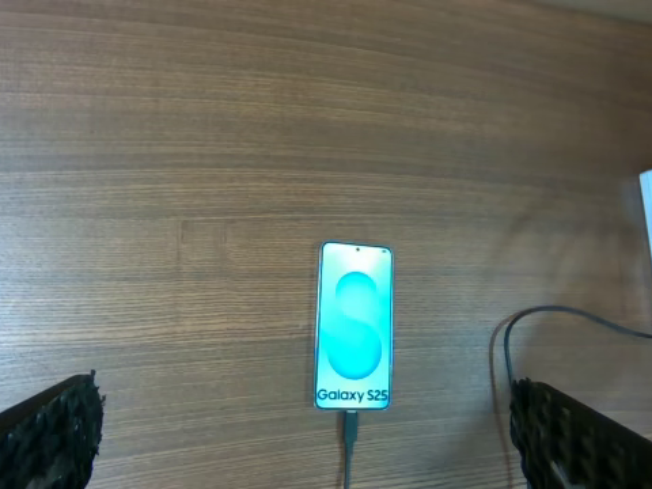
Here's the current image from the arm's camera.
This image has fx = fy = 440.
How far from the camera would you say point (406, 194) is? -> From where the picture was taken, point (406, 194) is about 44.4 cm away.
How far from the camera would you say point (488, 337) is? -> From where the picture was taken, point (488, 337) is about 44.1 cm away.
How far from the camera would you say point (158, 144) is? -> From where the picture was taken, point (158, 144) is about 38.1 cm away.
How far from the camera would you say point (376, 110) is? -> From where the picture was taken, point (376, 110) is about 45.2 cm away.
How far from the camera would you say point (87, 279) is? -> From where the picture was taken, point (87, 279) is about 34.5 cm away.
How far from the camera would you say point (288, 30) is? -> From where the picture was taken, point (288, 30) is about 43.9 cm away.
